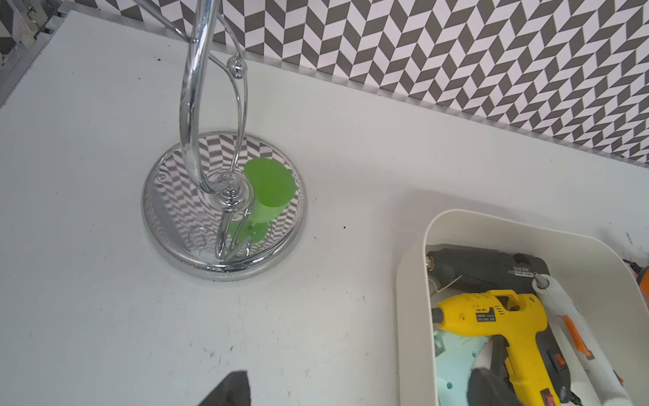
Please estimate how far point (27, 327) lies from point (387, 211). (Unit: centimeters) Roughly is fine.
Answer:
The distance is about 32 cm.
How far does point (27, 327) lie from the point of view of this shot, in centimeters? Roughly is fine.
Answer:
Estimated at 22 cm.
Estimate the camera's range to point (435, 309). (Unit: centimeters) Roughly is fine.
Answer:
I'd estimate 28 cm.
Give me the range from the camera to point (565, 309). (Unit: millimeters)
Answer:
Roughly 296 mm from the viewpoint.
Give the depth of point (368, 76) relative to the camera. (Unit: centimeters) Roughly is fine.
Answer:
Roughly 45 cm.
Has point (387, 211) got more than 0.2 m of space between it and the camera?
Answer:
Yes.
